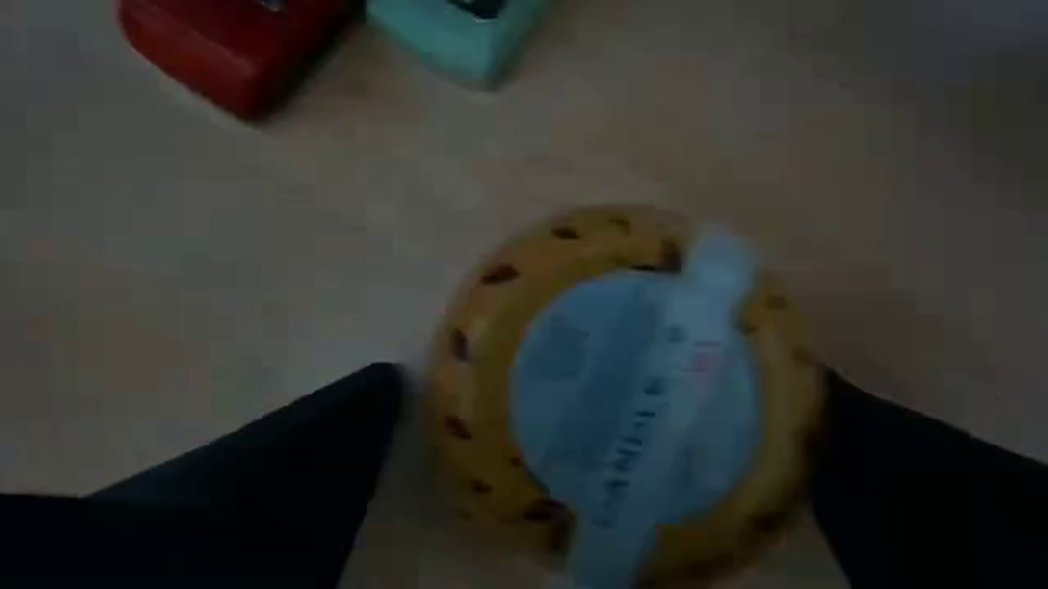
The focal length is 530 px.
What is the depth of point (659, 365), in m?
0.077
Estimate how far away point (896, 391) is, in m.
0.109
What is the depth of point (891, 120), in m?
0.120
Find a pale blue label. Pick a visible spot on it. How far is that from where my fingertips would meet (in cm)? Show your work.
Where the fingertips would meet: at (576, 388), depth ≈ 10.9 cm
Pale blue label: at (631, 401), depth ≈ 7.7 cm
Forward = object depth - fingertip depth = 7.7 - 10.9 = -3.2 cm
Right of the fingertips ≈ 0.5 cm
Down from the fingertips ≈ -0.3 cm
Distance = sqrt(forward^2 + right^2 + down^2) = sqrt((-3.2)^2 + 0.5^2 + (-0.3)^2) = 3.3 cm
